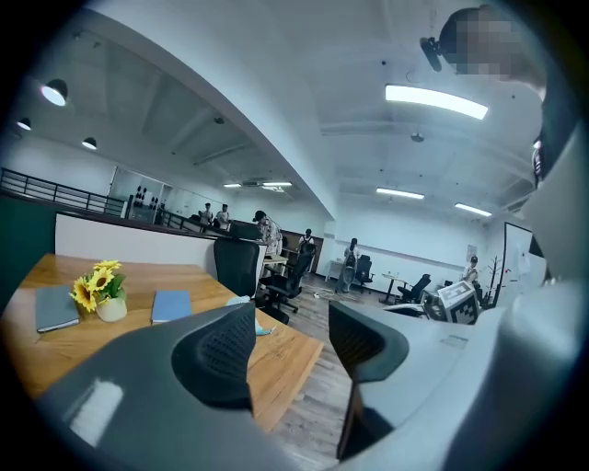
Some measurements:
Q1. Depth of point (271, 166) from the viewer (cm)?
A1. About 395.3 cm from the camera.

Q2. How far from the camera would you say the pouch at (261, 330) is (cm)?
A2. 44.9 cm from the camera.

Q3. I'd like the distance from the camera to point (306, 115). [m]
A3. Roughly 1.869 m from the viewpoint.

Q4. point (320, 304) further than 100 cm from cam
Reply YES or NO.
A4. YES

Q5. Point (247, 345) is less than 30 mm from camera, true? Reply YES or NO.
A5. NO

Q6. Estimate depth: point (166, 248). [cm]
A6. I'd estimate 69.1 cm.

